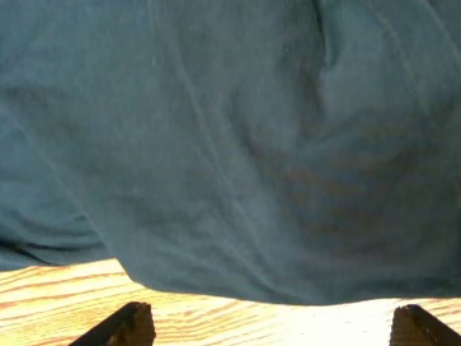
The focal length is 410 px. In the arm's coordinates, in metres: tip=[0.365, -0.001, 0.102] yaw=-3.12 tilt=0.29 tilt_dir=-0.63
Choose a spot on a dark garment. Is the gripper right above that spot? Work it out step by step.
Dark garment: at (205, 112)
Spot straight below the gripper: (325, 192)
Error right in the picture: about -0.061 m
Error up in the picture: about 0.036 m
Picture right, in the arm's axes = (cos(yaw), sin(yaw)) = (cos(-3.12), sin(-3.12)) = (-1.000, -0.022)
Picture up, in the arm's axes = (-sin(yaw), cos(yaw)) = (0.022, -1.000)
Move = error right * picture right + error up * picture up = -0.061 * (-1.000, -0.022) + 0.036 * (0.022, -1.000) = (0.062, -0.035) m
Goal = tip + move = (0.365, -0.001) + (0.062, -0.035) = (0.427, -0.036) m
Length of the move = sqrt(0.062^2 + (-0.035)^2) = 0.071 m
Lined up (within 0.02 m)? 0.071 >= 0.02, so no
